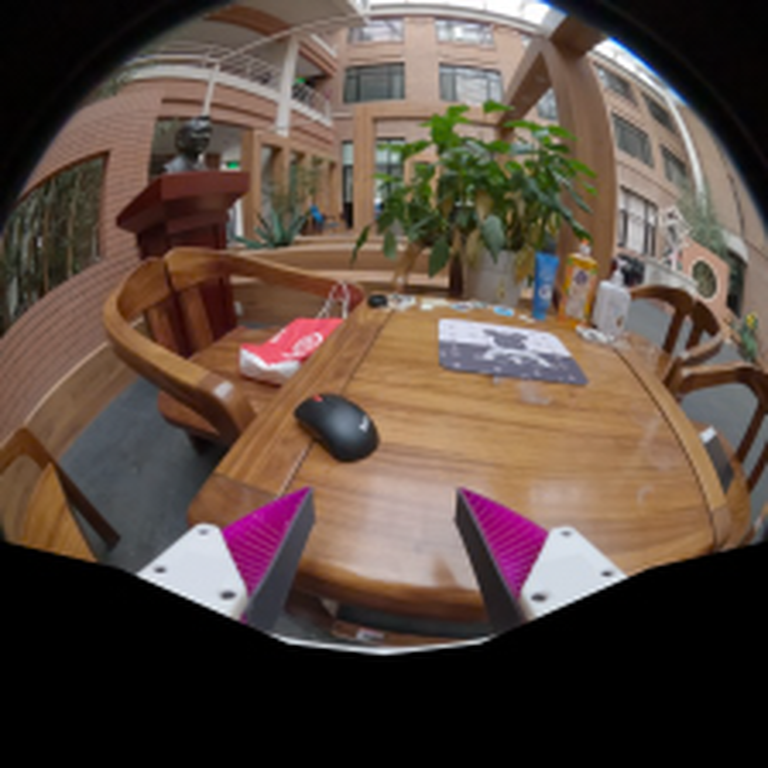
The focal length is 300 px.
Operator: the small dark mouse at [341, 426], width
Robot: Best guess: 4.4 centimetres.
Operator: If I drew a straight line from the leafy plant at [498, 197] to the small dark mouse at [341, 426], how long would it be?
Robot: roughly 110.3 centimetres
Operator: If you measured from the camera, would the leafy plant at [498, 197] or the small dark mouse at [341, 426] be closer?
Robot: The small dark mouse is the nearer one.
